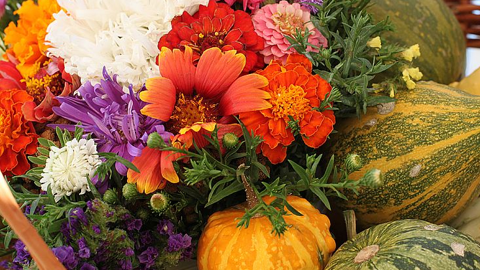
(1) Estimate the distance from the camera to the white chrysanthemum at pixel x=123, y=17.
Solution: Looks like 22.5 in.
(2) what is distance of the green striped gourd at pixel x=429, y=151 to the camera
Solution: About 23.2 in.
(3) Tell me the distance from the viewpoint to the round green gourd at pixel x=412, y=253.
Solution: The camera is 20.8 in from the round green gourd at pixel x=412, y=253.
